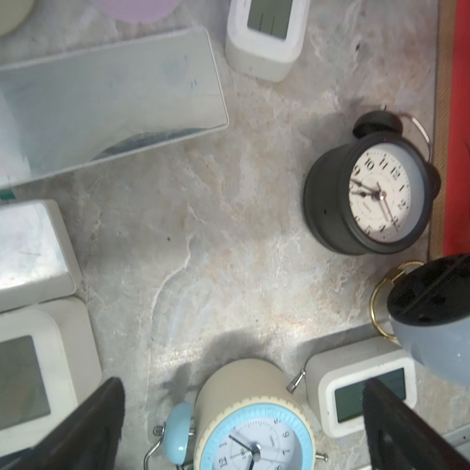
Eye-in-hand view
Suppose the black twin-bell alarm clock seen at column 361, row 195 got nudged directly toward the small white digital clock seen at column 264, row 36. Would it move to the right or left in the image?
Answer:
left
If you crop this photo from the bottom edge upward, is the small white digital clock seen at column 264, row 36 the last of the two to be cut away, compared with the black twin-bell alarm clock seen at column 361, row 195?
Answer:
yes
If the black twin-bell alarm clock seen at column 361, row 195 and the pale-blue dial traded places in a tray, with the black twin-bell alarm clock seen at column 361, row 195 moving to where the pale-blue dial is, which way in the image would the black twin-bell alarm clock seen at column 361, row 195 move, right or left?
Answer:
left
Which is safer from a crop that removes the bottom part of the photo, the black twin-bell alarm clock seen at column 361, row 195 or the pale-blue dial?
Answer:
the black twin-bell alarm clock
Which side of the small white digital clock seen at column 264, row 36 needs a block so the blue-grey dome clock seen at column 468, row 337 can't slide sideways into it, right or left, from the camera's view?
Answer:
right
